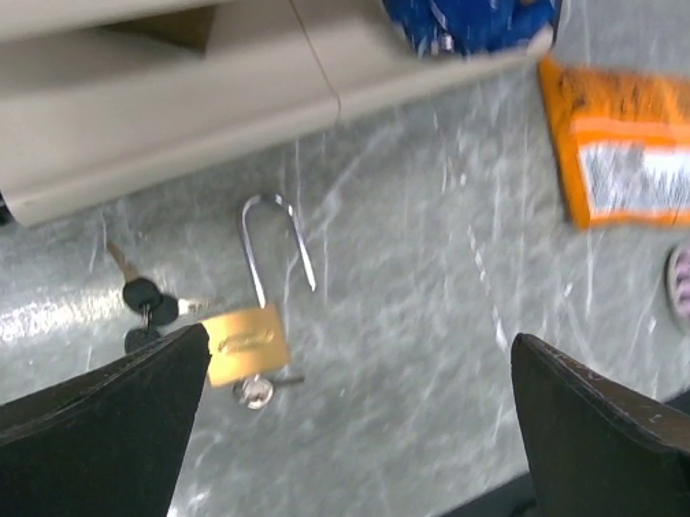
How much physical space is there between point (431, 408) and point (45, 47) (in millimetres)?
367

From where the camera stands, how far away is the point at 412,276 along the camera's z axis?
435mm

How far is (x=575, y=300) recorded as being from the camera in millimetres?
482

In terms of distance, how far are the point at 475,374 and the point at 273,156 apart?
24.0cm

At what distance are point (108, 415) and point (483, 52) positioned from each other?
437 mm

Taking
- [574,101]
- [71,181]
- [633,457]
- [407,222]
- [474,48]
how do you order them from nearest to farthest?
[633,457]
[71,181]
[474,48]
[407,222]
[574,101]

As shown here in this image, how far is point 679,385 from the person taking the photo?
0.506 m

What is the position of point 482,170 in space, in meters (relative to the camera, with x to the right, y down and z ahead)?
(0.123, -0.078, 0.473)

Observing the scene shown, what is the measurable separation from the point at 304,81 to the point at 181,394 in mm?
318

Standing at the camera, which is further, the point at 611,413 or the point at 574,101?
the point at 574,101

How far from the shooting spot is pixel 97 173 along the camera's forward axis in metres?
0.350

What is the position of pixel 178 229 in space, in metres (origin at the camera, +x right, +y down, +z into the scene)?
(-0.116, -0.020, 0.385)

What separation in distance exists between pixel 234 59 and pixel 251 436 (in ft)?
0.876

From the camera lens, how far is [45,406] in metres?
0.091

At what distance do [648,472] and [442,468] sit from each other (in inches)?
14.74

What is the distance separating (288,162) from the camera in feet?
1.374

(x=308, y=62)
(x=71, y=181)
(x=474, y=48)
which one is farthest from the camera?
(x=308, y=62)

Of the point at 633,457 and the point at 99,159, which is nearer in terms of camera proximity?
the point at 633,457

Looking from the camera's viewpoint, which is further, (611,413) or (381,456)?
(381,456)

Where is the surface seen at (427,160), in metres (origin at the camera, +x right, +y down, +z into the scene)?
(0.071, -0.083, 0.457)

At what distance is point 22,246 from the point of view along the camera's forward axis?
13.91 inches

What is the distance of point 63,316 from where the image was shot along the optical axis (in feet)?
1.160

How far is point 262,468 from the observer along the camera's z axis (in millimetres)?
374
